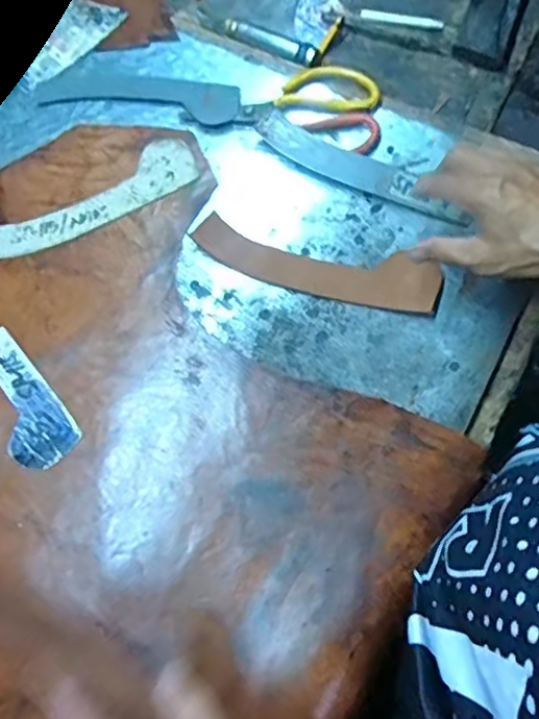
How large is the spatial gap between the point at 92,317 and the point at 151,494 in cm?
15.8

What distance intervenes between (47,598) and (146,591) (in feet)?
0.236

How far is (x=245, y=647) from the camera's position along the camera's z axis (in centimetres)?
42.7

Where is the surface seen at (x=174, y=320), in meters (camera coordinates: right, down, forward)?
(-0.080, -0.033, 0.512)

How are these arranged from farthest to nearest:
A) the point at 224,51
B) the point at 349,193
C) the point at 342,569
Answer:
the point at 224,51 > the point at 349,193 > the point at 342,569

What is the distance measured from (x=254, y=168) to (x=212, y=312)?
147 millimetres

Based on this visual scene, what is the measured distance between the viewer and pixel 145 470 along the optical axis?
47.1 centimetres

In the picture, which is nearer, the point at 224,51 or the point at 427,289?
the point at 427,289

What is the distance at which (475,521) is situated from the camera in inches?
15.33

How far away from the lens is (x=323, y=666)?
41.7 cm

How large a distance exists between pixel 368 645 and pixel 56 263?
395 millimetres

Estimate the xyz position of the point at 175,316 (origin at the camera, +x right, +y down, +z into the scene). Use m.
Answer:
(-0.079, -0.037, 0.514)

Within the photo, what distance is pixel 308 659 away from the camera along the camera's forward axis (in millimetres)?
419

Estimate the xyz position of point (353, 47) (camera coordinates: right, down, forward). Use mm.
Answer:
(88, -324, 630)

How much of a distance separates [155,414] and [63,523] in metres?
0.107

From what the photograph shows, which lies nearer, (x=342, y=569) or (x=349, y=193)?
(x=342, y=569)

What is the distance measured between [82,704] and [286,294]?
1.091ft

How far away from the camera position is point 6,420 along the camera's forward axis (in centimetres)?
48.5

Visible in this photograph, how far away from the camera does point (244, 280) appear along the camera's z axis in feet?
1.720

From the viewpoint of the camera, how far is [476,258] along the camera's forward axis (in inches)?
17.10

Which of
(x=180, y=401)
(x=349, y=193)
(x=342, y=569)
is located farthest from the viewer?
(x=349, y=193)

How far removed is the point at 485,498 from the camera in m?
0.400

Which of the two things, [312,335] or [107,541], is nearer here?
[107,541]
